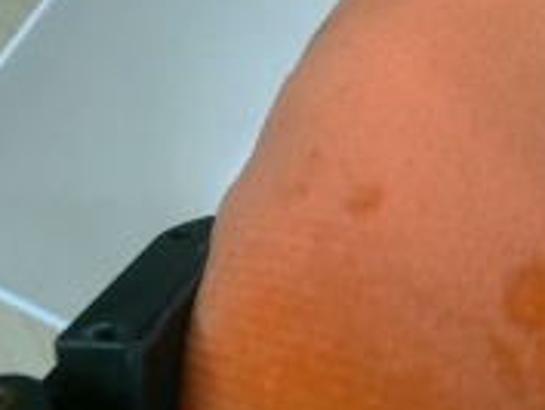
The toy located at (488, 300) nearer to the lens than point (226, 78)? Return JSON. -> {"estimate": true}
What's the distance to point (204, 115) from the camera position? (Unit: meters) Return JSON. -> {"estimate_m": 0.293}
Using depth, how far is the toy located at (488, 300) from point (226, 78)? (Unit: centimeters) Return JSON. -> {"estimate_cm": 24.6}
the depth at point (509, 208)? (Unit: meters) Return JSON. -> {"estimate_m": 0.063}
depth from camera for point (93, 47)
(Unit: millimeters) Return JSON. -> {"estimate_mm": 226}
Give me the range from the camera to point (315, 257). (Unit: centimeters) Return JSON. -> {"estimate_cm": 6.6}
